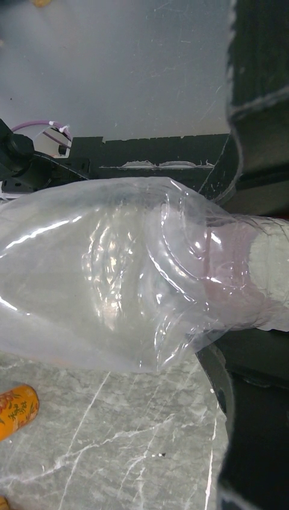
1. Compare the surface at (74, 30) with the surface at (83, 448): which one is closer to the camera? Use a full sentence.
For the surface at (74, 30) versus the surface at (83, 448), closer to the camera is the surface at (83, 448).
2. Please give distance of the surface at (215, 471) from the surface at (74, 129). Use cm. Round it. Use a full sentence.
As the crow flies, the surface at (215, 471) to the surface at (74, 129) is 60 cm.
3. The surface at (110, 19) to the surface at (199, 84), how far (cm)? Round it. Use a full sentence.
From the surface at (110, 19) to the surface at (199, 84) it is 26 cm.
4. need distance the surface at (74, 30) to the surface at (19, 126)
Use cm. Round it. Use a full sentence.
The 3D distance between the surface at (74, 30) and the surface at (19, 126) comes to 23 cm.
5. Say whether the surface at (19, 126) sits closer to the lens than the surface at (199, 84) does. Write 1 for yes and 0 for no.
0
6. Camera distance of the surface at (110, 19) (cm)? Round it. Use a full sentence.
The picture puts the surface at (110, 19) at a depth of 51 cm.
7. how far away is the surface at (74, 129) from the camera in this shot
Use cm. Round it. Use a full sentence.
In this image, the depth of the surface at (74, 129) is roughly 50 cm.
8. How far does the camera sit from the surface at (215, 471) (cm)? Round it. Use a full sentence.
Relative to the camera, the surface at (215, 471) sits at a depth of 34 cm.
